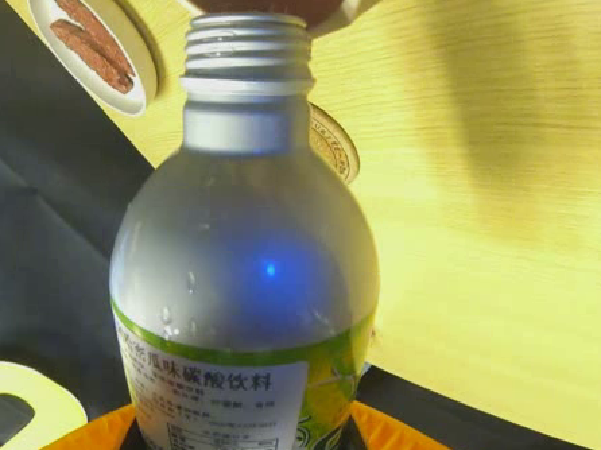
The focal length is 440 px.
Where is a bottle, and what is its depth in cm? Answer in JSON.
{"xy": [247, 283], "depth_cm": 7.7}
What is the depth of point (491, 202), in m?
0.266
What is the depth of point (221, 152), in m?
0.084
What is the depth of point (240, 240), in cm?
7.8
